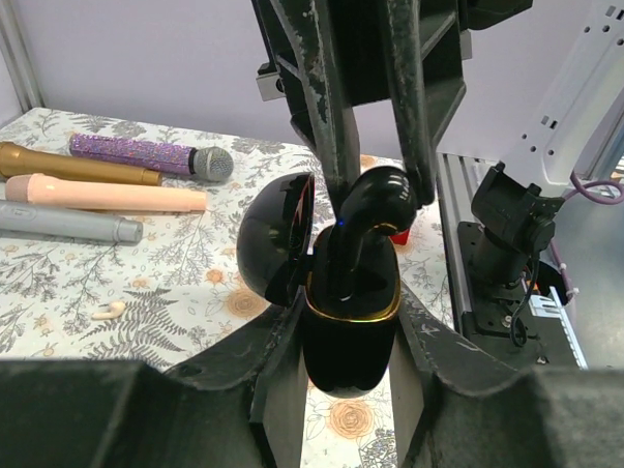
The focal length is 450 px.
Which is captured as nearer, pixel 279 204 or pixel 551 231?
pixel 279 204

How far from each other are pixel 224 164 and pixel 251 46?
215 mm

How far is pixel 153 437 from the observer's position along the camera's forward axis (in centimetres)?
4.3

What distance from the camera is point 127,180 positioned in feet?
2.085

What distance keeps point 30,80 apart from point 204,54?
0.313 m

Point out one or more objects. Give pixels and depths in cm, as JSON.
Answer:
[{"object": "floral cover", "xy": [8, 292], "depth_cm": 49.4}, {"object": "hinged lid", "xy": [273, 238], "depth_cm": 9.8}]

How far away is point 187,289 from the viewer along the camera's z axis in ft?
1.677

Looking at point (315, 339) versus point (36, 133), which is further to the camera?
point (36, 133)

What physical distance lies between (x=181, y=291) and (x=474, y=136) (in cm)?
56.5

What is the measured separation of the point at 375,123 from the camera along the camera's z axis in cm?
77.5

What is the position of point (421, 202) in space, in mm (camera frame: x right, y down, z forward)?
(24, -7, 94)

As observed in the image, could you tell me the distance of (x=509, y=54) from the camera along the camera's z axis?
0.679m

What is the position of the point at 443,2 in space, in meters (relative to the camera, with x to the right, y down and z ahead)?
(0.041, -0.073, 0.136)

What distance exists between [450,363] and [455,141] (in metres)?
0.773

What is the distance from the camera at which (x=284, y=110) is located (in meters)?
0.783

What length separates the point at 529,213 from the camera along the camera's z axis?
1.447ft

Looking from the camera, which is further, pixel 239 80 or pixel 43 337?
pixel 239 80

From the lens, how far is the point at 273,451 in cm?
8.0
